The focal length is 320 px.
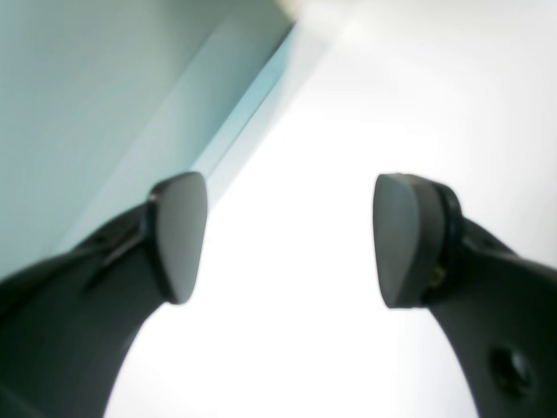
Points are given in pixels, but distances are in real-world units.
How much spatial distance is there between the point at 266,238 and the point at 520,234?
0.773 ft

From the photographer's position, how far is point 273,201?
1.250ft

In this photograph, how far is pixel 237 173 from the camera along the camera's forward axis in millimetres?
461

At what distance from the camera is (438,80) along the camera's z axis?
29.3cm

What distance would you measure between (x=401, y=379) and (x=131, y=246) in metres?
0.209

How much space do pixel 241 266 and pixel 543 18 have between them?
1.198 feet

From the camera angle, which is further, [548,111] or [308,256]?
[308,256]

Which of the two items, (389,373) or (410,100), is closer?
(389,373)

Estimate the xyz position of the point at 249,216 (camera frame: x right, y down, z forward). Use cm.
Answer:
(-3.6, 0.9, 39.7)

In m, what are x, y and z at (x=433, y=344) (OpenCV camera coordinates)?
(0.105, 0.092, 0.207)

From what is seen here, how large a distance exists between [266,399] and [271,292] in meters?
0.093

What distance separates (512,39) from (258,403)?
38.5 cm

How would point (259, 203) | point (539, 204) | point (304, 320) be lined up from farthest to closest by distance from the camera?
point (259, 203)
point (304, 320)
point (539, 204)

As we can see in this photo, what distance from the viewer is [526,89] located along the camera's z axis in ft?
0.777

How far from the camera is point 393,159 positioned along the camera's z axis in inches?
11.55

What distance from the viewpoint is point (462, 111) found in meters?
0.265

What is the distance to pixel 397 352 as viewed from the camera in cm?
22.0

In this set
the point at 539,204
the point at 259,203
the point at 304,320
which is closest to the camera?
the point at 539,204

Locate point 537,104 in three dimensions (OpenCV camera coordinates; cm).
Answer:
(19.4, -7.8, 22.6)

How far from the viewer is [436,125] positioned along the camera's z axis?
276 mm

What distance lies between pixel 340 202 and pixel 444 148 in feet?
0.345

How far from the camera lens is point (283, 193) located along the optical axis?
37.8 cm

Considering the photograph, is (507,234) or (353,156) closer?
(507,234)
